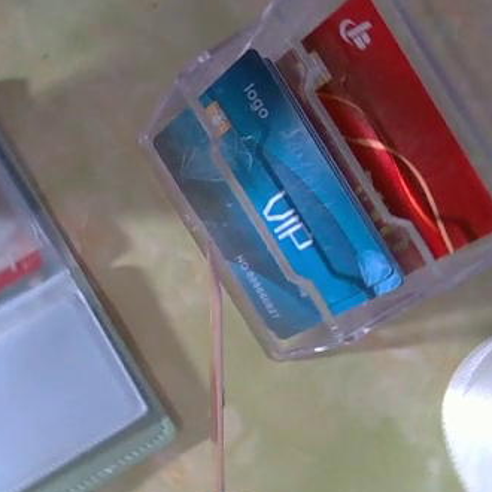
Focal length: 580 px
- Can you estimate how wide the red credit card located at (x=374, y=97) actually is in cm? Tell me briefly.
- Around 2.7 cm, I'd say.
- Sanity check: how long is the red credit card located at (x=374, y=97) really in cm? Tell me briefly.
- Maybe 8.3 cm.
